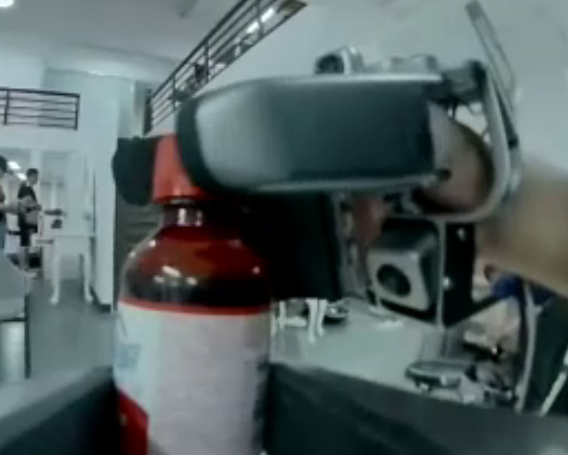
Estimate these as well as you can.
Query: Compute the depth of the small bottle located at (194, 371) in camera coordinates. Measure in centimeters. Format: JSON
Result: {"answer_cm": 8}
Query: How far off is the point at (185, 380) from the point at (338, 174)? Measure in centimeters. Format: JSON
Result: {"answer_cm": 6}
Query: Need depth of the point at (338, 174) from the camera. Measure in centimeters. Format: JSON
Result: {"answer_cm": 8}
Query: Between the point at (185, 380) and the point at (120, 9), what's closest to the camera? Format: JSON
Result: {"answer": "point at (185, 380)"}
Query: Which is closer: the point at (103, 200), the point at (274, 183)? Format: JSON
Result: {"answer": "point at (274, 183)"}
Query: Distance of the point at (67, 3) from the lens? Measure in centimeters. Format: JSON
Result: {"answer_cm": 469}
